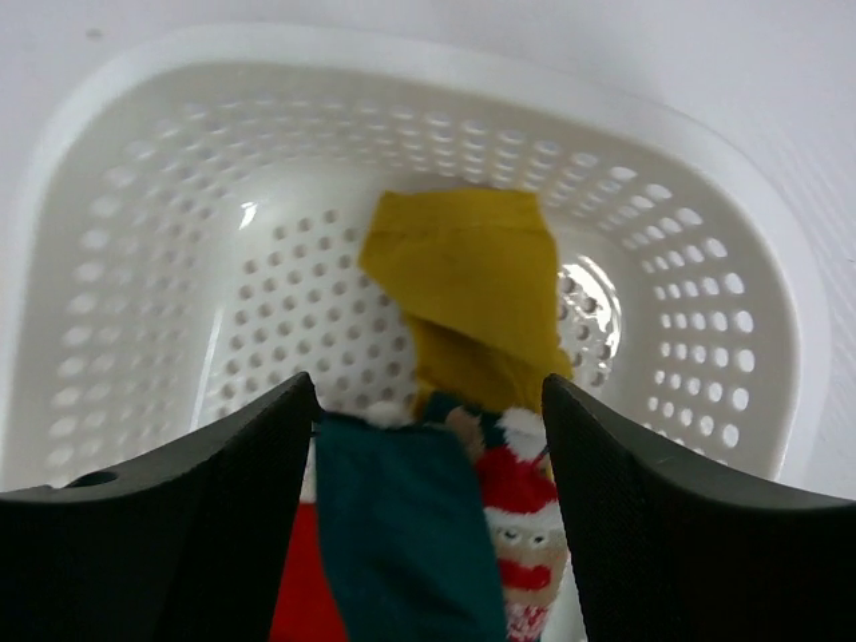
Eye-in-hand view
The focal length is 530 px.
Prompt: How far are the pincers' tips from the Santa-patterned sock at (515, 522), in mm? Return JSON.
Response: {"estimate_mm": 71}

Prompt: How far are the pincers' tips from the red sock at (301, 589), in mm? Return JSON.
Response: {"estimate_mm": 147}

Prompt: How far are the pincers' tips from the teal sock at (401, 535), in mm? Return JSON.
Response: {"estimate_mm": 87}

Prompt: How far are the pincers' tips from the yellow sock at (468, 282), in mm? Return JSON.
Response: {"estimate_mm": 59}

